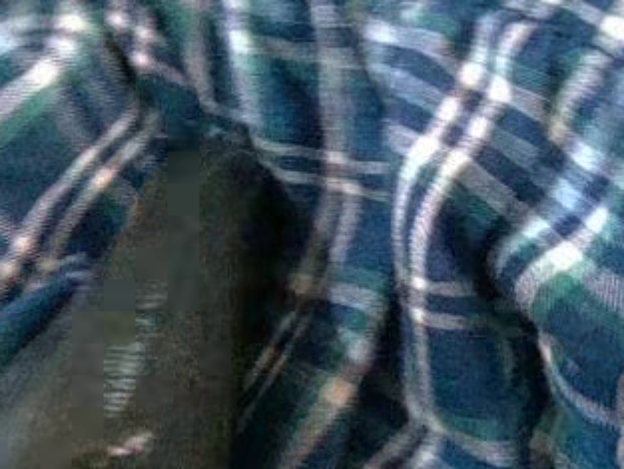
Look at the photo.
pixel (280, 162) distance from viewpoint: 0.090 meters
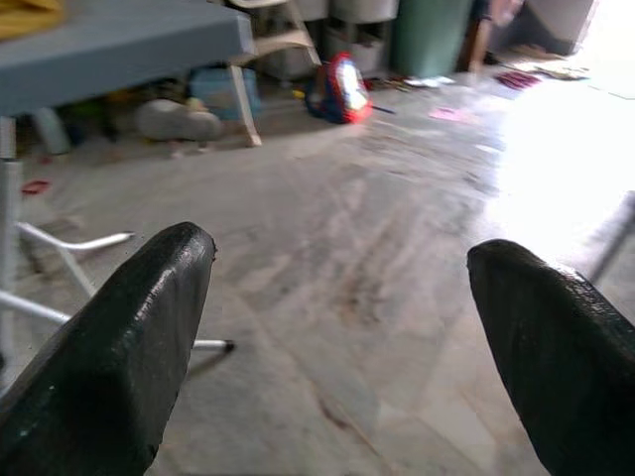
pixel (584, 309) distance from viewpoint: 0.067 meters
